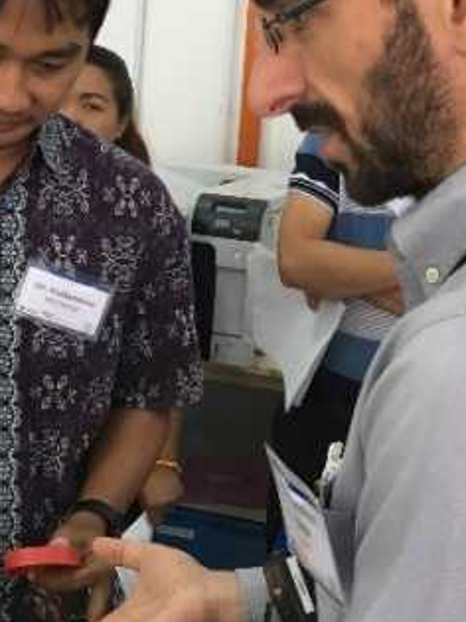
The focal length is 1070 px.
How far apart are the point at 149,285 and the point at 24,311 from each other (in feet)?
0.64

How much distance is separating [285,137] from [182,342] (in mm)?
1711

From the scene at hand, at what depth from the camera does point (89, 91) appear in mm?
2300

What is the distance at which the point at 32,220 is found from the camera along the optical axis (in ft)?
3.98

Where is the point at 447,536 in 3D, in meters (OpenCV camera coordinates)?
(0.11, 0.11, 0.53)

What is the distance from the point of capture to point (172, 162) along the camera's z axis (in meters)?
3.02

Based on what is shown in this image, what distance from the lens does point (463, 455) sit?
523 millimetres

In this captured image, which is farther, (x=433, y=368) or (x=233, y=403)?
(x=233, y=403)

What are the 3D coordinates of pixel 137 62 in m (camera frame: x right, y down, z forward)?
(-0.27, -0.71, 3.06)

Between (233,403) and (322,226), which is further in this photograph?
(233,403)

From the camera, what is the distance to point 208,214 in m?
2.45

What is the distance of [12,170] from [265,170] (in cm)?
173

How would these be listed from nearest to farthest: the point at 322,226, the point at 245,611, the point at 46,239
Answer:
1. the point at 245,611
2. the point at 46,239
3. the point at 322,226

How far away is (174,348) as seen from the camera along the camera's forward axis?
137 centimetres

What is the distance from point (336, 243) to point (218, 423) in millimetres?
905

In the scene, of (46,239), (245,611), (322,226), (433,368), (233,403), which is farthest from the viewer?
(233,403)

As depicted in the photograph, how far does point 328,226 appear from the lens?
2123mm

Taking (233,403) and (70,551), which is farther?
(233,403)

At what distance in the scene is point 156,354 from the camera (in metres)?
1.37

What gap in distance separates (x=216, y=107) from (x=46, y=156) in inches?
72.9

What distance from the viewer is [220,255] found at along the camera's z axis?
2.40 metres

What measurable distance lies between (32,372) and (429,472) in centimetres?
75

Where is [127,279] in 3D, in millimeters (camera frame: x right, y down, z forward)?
(-126, -38, 1286)
